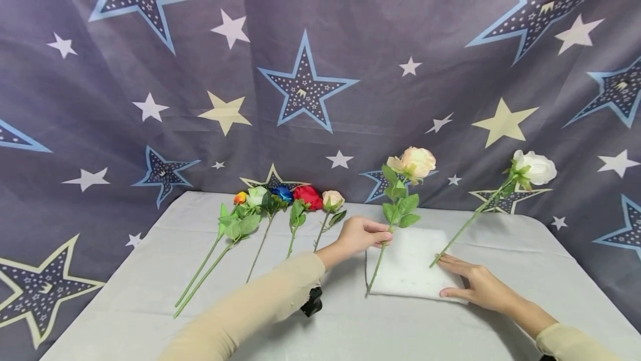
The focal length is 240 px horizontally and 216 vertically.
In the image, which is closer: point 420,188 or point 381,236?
point 381,236

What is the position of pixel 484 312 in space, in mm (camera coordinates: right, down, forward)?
(293, 273, 451)

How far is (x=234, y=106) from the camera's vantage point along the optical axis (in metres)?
0.534

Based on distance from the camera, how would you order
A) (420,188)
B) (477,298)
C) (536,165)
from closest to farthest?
(477,298) < (536,165) < (420,188)

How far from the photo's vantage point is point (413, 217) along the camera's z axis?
0.449m

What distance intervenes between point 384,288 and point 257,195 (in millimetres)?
389

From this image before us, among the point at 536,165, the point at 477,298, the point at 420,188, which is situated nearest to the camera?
the point at 477,298

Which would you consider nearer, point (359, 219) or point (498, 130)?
point (359, 219)

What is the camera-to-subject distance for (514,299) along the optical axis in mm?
396

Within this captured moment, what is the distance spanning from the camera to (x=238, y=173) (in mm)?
664

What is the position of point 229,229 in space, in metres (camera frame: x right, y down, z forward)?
(-0.220, 0.123, 0.551)

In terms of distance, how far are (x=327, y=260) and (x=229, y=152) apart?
1.342 feet

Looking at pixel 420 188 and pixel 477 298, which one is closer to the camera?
pixel 477 298

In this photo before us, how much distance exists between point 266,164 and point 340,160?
0.631ft

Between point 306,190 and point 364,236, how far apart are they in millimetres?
264

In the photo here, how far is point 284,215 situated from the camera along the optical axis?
637mm

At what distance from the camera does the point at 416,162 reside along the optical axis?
0.477m

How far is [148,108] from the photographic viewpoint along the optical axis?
19.83 inches

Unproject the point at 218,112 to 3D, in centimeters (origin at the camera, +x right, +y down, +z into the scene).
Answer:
(-24.1, -16.7, 53.7)

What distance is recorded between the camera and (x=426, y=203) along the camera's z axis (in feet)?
2.215

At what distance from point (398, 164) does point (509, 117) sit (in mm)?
254

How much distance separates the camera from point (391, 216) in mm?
482

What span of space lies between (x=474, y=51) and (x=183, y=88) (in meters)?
0.540
